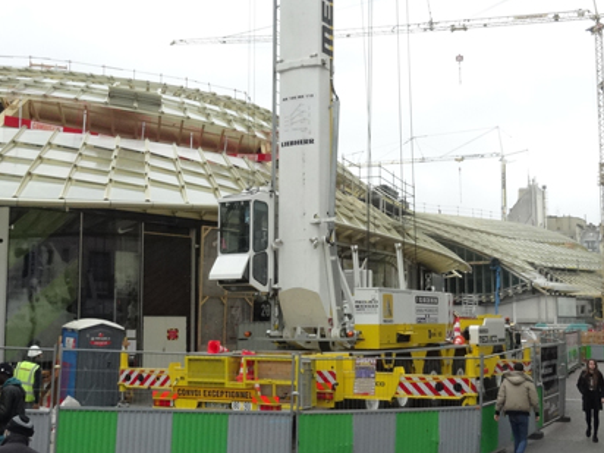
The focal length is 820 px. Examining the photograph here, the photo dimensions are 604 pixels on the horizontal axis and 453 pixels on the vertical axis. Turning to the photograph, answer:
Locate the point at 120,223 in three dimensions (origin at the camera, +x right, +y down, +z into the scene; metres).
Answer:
(-5.42, -0.09, 24.39)

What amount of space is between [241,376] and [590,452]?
6.02m

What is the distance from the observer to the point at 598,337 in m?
43.0

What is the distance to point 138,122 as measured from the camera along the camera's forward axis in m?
28.1

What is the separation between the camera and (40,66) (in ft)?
126

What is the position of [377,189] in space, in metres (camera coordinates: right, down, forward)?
(3.61, -1.76, 39.00)

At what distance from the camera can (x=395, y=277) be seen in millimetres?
38845

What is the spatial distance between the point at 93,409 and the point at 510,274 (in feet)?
182

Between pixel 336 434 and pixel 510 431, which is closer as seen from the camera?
pixel 336 434

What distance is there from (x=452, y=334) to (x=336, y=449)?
7572mm

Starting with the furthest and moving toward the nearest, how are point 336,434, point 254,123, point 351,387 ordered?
point 254,123, point 351,387, point 336,434

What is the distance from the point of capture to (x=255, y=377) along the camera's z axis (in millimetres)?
13709

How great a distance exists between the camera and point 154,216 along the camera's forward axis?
81.9ft

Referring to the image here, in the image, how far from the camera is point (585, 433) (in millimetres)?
15968

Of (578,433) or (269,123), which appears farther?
(269,123)

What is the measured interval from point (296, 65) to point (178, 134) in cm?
1384

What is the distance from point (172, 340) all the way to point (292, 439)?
14270 millimetres

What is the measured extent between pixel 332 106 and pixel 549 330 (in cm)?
2740

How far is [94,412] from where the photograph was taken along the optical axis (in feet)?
36.9

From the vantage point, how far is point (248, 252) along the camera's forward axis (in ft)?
50.1

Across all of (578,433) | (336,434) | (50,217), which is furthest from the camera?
(50,217)

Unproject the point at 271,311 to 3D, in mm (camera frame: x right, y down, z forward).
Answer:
(-595, 1680, 16134)

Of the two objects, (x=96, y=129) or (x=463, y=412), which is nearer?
(x=463, y=412)
